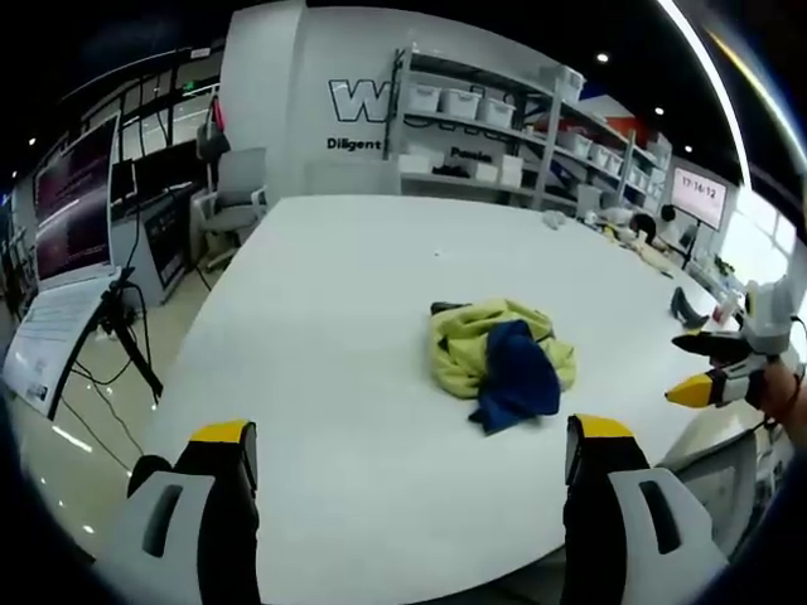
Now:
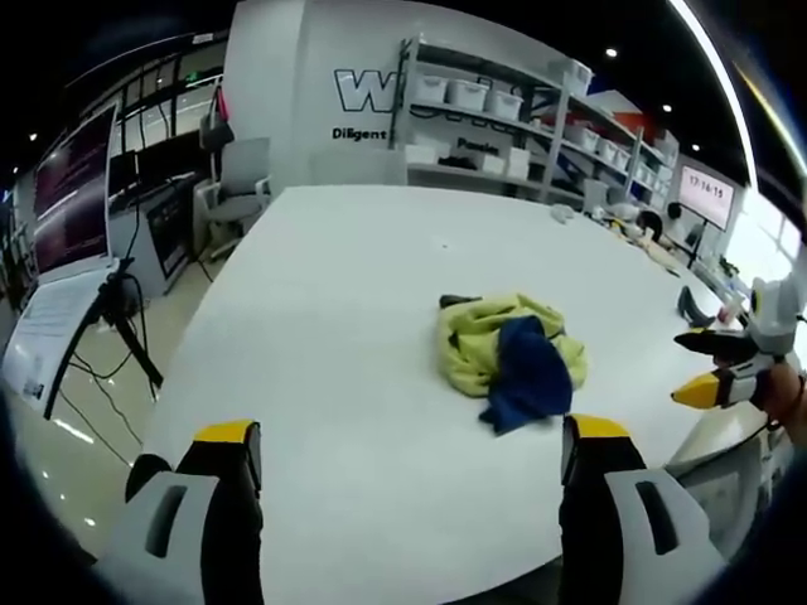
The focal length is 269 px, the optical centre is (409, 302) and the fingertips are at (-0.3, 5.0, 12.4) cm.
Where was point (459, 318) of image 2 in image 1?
[448, 323]
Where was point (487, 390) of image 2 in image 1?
[476, 391]
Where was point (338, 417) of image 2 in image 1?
[332, 420]
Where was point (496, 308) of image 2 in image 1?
[485, 313]
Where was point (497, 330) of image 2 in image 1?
[485, 334]
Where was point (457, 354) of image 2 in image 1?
[447, 358]
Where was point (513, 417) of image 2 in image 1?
[503, 418]
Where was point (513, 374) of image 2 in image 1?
[502, 377]
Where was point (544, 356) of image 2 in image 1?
[532, 358]
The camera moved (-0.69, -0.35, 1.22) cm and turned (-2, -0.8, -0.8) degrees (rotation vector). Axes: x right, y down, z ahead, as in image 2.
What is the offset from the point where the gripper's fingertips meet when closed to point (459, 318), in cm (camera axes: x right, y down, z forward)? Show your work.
Same point in image 1: (448, 323)
Lens distortion: small
Without the rotation = (448, 323) rotated by (2, 0.8, 0.8) degrees = (452, 314)
Shift in x = 452 - 459 = -7 px, too small to triangulate
Estimated depth ≈ 31.4 cm
Right of the camera ≈ 6.0 cm
Down from the camera ≈ 1.8 cm
Offset = (right, down, depth) - fingertips = (6.0, 1.8, 31.4) - (-0.3, 5.0, 12.4) = (6.3, -3.2, 19.0) cm
If I closed now, would that point be between the fingertips? no
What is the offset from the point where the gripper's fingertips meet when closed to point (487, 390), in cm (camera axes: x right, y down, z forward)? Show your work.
Same point in image 1: (476, 391)
Lens distortion: small
Without the rotation = (476, 391) rotated by (2, 0.8, 0.8) degrees = (478, 382)
Shift in x = 478 - 487 = -9 px, too small to triangulate
Estimated depth ≈ 28.9 cm
Right of the camera ≈ 9.0 cm
Down from the camera ≈ 10.1 cm
Offset = (right, down, depth) - fingertips = (9.0, 10.1, 28.9) - (-0.3, 5.0, 12.4) = (9.3, 5.1, 16.5) cm
If I closed now, would that point be between the fingertips? no
